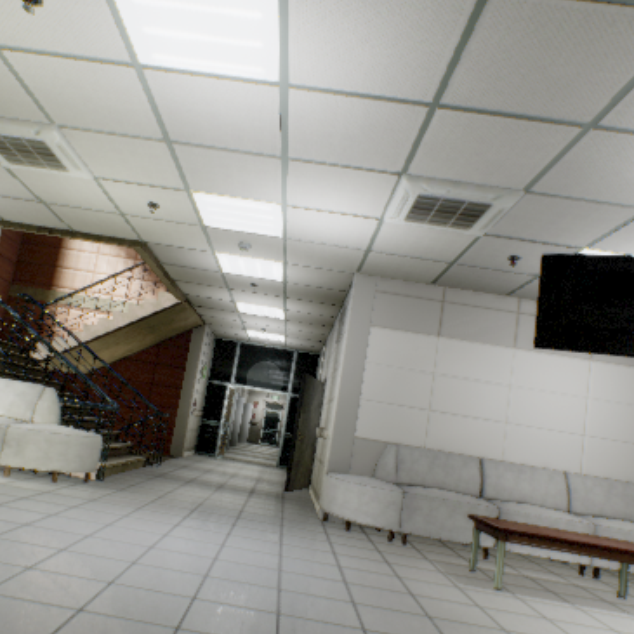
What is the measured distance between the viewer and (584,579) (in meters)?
6.11

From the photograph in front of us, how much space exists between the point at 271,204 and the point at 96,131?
5.96ft

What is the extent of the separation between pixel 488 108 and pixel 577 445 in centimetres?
525

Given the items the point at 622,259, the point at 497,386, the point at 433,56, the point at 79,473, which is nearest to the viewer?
the point at 433,56

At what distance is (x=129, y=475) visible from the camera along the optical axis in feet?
26.3

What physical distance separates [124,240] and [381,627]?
6.12 meters

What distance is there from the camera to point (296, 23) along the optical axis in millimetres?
3228

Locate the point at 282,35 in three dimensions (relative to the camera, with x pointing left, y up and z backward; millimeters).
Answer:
(223, 1634, -3356)

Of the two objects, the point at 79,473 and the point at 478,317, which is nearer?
the point at 79,473

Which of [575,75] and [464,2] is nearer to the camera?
[464,2]

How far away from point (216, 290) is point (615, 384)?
633 cm

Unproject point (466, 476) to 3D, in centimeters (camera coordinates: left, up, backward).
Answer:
(-183, -202, -702)

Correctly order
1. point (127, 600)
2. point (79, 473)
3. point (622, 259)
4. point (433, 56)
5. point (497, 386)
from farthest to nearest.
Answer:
1. point (497, 386)
2. point (79, 473)
3. point (622, 259)
4. point (433, 56)
5. point (127, 600)

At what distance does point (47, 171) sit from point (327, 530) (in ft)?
16.1

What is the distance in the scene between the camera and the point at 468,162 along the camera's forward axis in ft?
14.7

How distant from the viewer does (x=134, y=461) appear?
8680 millimetres

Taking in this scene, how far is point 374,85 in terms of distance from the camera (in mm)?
3695

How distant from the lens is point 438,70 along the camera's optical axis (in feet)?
11.4

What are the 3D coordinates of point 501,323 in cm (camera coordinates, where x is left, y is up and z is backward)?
(-242, -12, -771)

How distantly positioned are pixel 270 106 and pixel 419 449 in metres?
4.77

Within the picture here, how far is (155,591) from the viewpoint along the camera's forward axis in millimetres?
3096

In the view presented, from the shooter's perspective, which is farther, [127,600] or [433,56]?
[433,56]

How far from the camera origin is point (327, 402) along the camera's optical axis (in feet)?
31.4
